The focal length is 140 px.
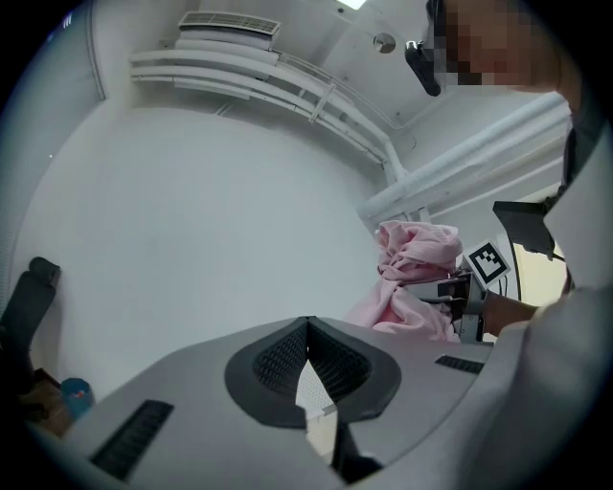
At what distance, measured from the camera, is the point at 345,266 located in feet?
3.583

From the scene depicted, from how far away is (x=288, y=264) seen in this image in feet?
2.938

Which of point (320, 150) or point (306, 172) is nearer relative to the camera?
point (306, 172)

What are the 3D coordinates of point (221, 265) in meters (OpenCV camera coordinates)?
(-0.469, 0.113, 0.719)

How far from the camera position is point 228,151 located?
2.924 feet

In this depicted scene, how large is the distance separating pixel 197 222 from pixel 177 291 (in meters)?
0.394

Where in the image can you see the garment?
(411, 257)

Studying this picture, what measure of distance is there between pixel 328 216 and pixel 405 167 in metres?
1.082

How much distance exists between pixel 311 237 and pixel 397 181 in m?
0.863

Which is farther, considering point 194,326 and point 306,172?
point 306,172

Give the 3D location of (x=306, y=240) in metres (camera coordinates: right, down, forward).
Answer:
(-0.011, -0.029, 0.994)

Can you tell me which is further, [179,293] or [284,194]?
[284,194]

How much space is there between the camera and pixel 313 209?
3.599ft

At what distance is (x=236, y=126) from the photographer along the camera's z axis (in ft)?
3.183

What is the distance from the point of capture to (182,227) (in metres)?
0.662

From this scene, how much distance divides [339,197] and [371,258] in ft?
2.072

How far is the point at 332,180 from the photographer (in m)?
1.290

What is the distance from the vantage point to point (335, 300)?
980mm
